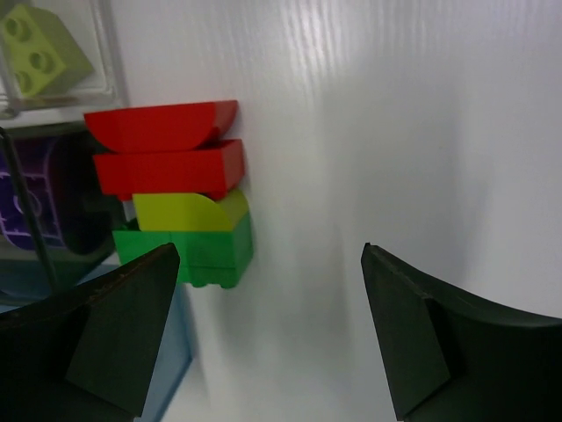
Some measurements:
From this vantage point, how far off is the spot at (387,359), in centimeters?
11.8 cm, roughly.
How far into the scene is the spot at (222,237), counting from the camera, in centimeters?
About 16.2 cm.
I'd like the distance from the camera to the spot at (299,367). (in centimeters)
21.9 cm or so.
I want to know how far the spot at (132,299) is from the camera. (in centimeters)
Roughly 10.7 cm from the viewpoint.
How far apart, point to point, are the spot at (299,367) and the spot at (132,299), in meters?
My estimate is 0.145 m.
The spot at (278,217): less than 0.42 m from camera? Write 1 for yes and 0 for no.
1
